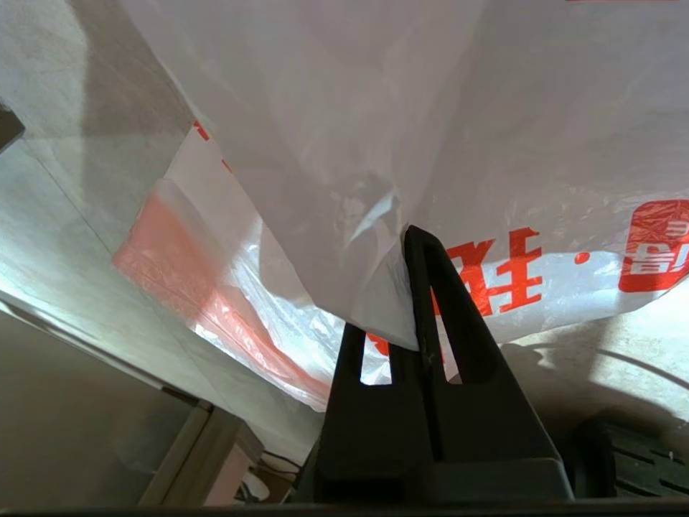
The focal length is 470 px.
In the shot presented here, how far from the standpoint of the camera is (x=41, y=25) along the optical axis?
0.253m

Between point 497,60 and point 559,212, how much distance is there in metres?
0.067

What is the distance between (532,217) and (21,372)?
0.950 metres

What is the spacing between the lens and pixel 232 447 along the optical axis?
35.17 inches

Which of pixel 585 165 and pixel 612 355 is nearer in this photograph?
pixel 585 165

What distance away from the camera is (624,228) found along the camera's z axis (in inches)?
7.33

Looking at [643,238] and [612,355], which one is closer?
[643,238]

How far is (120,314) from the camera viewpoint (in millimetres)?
647

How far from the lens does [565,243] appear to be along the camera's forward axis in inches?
7.60

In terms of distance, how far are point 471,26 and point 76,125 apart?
0.276m

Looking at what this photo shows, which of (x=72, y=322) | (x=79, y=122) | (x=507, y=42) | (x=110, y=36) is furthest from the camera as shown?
(x=72, y=322)

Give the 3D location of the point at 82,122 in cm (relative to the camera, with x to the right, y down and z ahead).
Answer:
(-17.3, -9.0, 31.2)

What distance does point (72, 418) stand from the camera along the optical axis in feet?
2.719

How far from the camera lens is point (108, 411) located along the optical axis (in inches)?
33.50

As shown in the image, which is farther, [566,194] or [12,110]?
[12,110]

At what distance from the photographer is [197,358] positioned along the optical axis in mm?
669

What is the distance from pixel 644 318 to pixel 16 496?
3.017ft

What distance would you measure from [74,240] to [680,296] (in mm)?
521

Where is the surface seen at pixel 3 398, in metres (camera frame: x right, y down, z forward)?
(-0.587, 0.241, 0.815)

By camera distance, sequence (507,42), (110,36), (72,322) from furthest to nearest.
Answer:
(72,322), (110,36), (507,42)

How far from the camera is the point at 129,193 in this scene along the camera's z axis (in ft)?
1.196

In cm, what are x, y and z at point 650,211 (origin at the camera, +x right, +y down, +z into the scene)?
(11.8, -1.8, 17.6)

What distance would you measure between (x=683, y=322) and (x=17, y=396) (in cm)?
97.0
